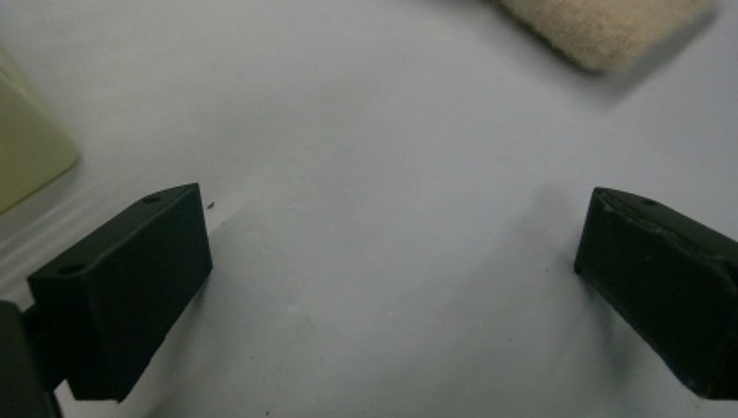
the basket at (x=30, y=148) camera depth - 9.4 cm
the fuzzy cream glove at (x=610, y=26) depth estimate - 11.5 cm
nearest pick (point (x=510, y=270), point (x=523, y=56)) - Point (x=510, y=270)
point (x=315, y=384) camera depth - 8.5 cm
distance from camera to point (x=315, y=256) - 9.8 cm
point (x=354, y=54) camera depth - 12.7 cm
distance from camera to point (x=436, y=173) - 10.9 cm
